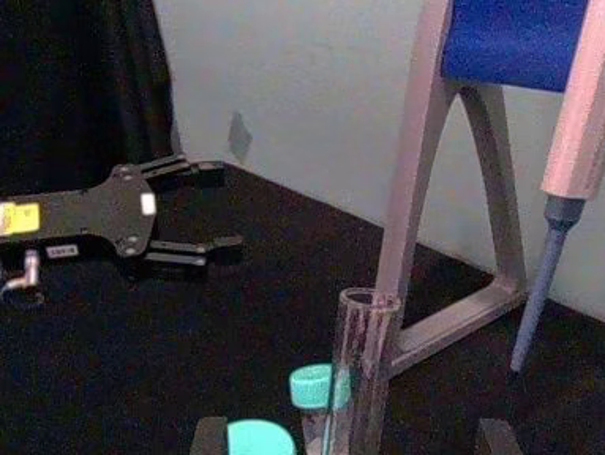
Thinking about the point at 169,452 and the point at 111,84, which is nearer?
the point at 169,452

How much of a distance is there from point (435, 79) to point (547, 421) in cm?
22.2

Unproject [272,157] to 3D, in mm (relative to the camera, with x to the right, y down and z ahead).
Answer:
(-39, -93, 832)

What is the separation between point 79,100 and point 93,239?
25.46 inches

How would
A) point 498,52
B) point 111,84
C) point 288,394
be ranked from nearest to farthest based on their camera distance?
point 498,52 → point 288,394 → point 111,84

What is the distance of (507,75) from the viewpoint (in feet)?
1.108

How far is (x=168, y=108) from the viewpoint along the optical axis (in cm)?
102.9

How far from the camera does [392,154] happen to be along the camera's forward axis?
633mm

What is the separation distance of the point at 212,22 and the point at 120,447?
61.5 cm

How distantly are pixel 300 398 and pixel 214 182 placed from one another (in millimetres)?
244

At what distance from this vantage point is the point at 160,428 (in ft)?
1.314

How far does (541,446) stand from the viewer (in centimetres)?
36.0

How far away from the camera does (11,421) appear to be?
0.422 m

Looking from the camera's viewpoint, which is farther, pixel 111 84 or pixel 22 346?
pixel 111 84

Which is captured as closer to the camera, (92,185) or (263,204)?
(263,204)

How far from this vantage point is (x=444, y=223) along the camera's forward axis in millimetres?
596

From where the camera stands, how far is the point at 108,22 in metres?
0.935

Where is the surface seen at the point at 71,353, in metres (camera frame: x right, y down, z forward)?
(-0.182, 0.100, 0.495)

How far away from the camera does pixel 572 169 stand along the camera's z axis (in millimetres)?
280

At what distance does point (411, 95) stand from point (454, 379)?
0.639ft

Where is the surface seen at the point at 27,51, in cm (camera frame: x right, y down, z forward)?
(-39.3, -25.2, 90.7)

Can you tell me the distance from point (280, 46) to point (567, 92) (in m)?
0.504

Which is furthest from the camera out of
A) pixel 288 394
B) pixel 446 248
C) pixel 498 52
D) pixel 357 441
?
pixel 446 248
